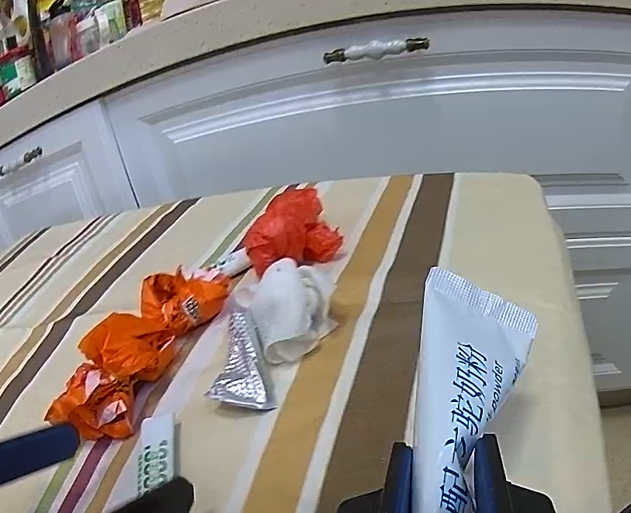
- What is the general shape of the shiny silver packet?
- It is roughly triangular, with one wide, flat end.
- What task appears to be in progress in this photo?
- A gripper appears to be picking up packets and crumpled wrappers from a cloth-covered surface.
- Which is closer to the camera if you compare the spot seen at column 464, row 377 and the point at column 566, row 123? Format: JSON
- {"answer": "spot seen at column 464, row 377"}
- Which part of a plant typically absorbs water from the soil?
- The roots
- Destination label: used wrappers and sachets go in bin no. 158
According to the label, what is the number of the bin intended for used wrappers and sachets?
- Bin no. 158
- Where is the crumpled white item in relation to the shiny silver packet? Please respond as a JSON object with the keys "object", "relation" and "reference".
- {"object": "crumpled white item", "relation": "next to", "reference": "shiny silver packet"}
